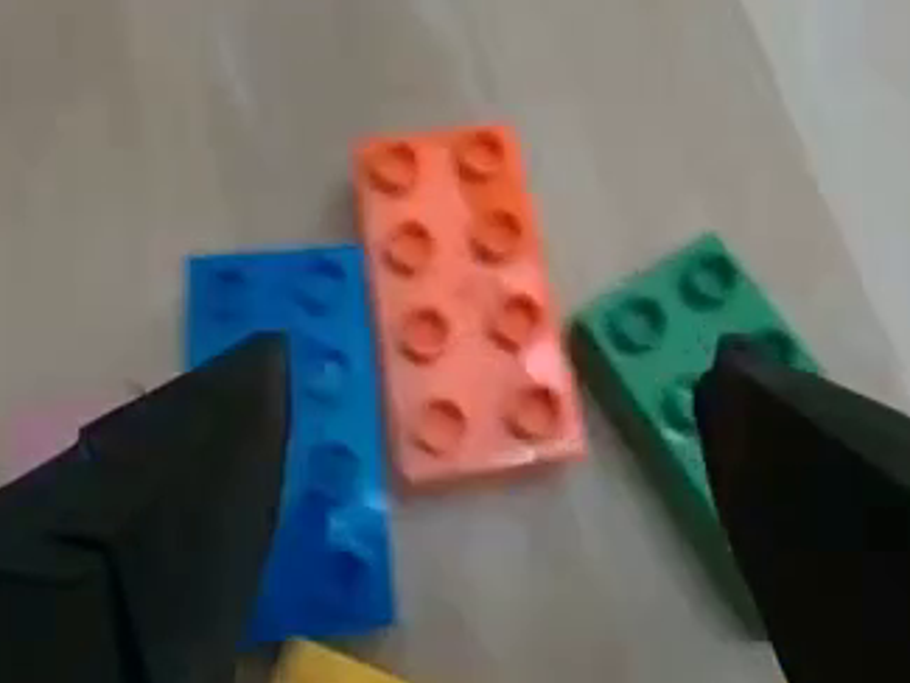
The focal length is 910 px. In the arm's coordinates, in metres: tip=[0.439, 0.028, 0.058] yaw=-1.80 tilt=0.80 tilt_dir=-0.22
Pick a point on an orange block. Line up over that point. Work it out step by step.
Orange block: at (460, 300)
Going straight down, the gripper lands at: (479, 442)
Gap right in the image ≈ -0.003 m
Gap up in the image ≈ 0.024 m
Image right, in the arm's axes = (cos(yaw), sin(yaw)) = (cos(-1.80), sin(-1.80)) = (-0.227, -0.974)
Image up, in the arm's axes = (-sin(yaw), cos(yaw)) = (0.974, -0.227)
Move = gap right × image right + gap up × image up = -0.003 × (-0.227, -0.974) + 0.024 × (0.974, -0.227) = (0.024, -0.003) m
New position = tip + move = (0.439, 0.028) + (0.024, -0.003) = (0.463, 0.025) m
Distance to move = √(0.024² + (-0.003)²) = 0.024 m
Lined up to begin with (within 0.02 m)? 0.024 ≥ 0.02, so no
